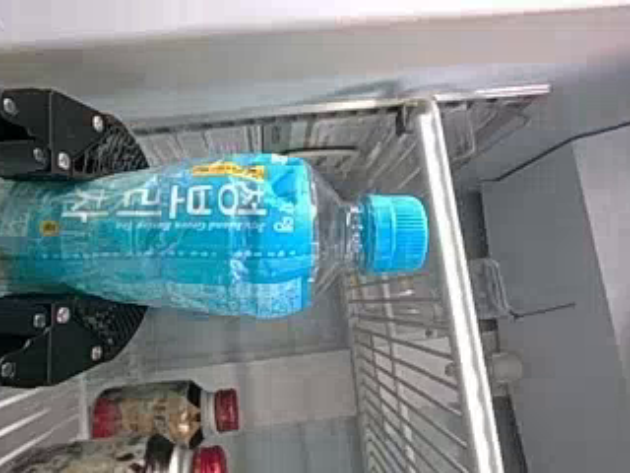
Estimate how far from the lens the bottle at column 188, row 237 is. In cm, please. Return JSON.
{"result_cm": 11.4}
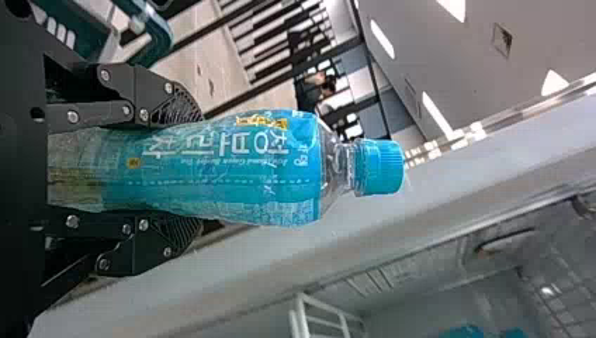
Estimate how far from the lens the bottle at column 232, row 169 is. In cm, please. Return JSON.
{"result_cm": 11.8}
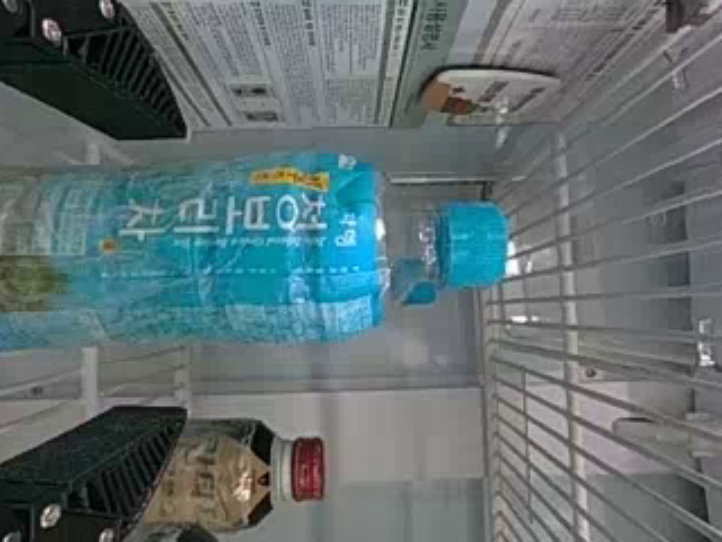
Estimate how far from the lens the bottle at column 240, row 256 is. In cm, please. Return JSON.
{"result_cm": 14.3}
